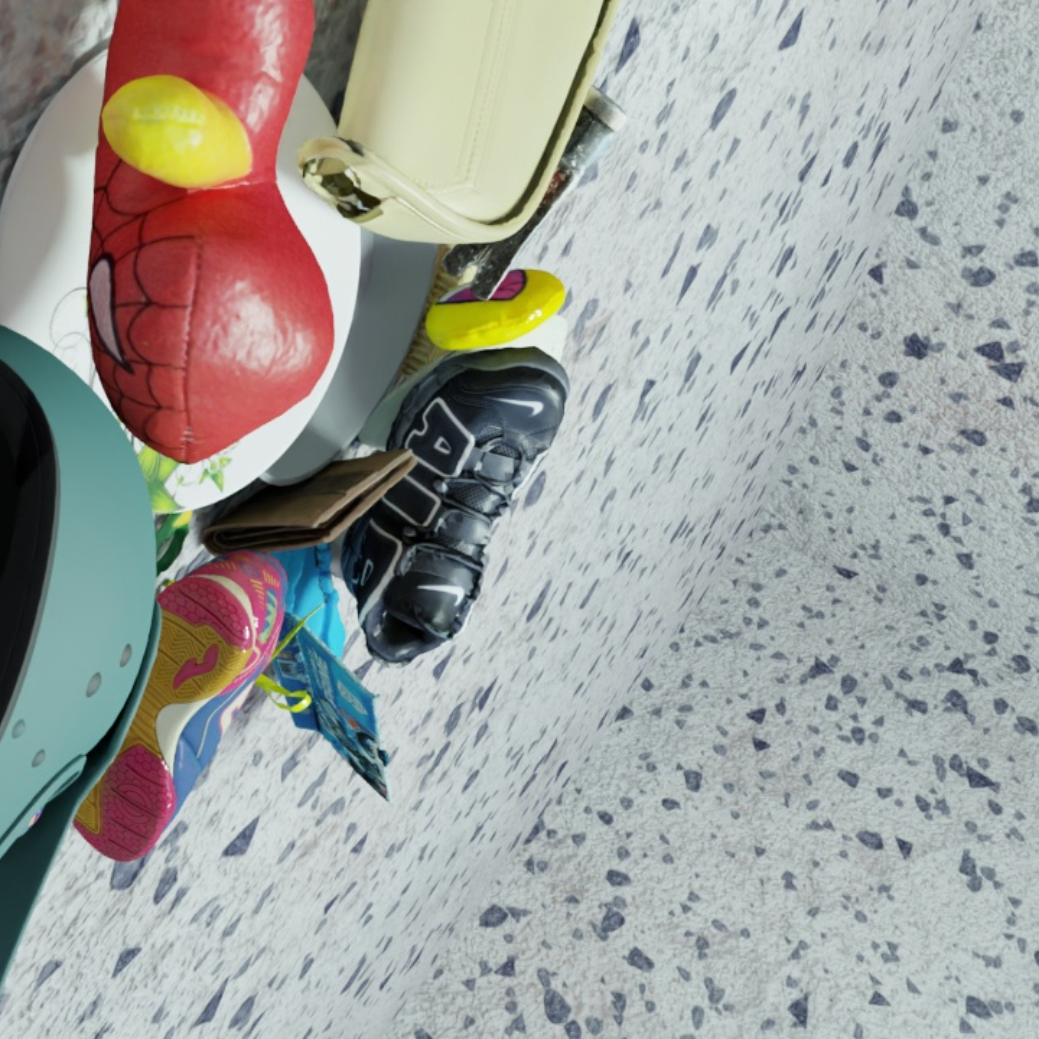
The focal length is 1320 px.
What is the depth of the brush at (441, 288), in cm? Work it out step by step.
Opposite edges: (460, 245), (417, 373)
True size across the view ≈ 9.5 cm
Size in the image = √((460 - 417)² + (373 - 245)²) = 135 px
Depth = focal length × true size / size in the image = 1320 × 9.5 / 135 = 92.9 cm
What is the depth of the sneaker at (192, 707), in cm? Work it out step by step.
Opposite edges: (243, 551), (127, 862)
True size across the view ≈ 21.1 cm
Size in the image = √((243 - 127)² + (862 - 551)²) = 332 px
Depth = focal length × true size / size in the image = 1320 × 21.1 / 332 = 83.9 cm
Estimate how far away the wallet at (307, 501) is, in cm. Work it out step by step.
Opposite edges: (201, 542), (415, 463)
True size across the view ≈ 14.6 cm
Size in the image = √((415 - 201)² + (542 - 463)²) = 228 px
Depth = focal length × true size / size in the image = 1320 × 14.6 / 228 = 84.5 cm
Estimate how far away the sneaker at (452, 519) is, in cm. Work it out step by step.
Opposite edges: (530, 346), (375, 657)
True size across the view ≈ 23.2 cm
Size in the image = √((530 - 375)² + (657 - 346)²) = 347 px
Depth = focal length × true size / size in the image = 1320 × 23.2 / 347 = 88.3 cm
